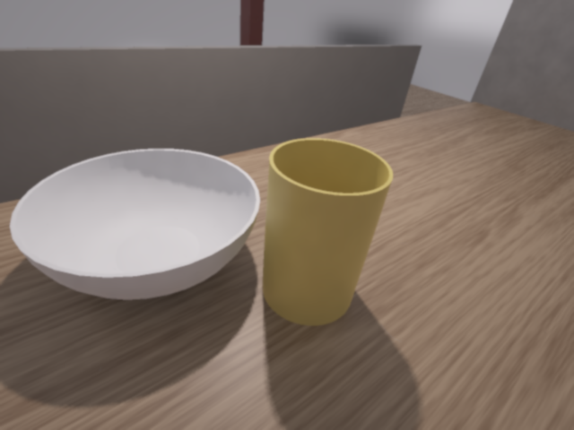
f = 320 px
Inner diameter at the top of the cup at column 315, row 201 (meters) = 0.080
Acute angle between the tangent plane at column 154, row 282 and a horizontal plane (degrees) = 79
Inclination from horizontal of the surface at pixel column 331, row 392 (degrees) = 0
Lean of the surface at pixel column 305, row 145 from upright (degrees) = 0
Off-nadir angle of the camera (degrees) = 55
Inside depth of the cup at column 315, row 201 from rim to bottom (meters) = 0.123
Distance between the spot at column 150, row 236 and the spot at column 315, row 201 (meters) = 0.206
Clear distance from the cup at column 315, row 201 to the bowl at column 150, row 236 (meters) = 0.010
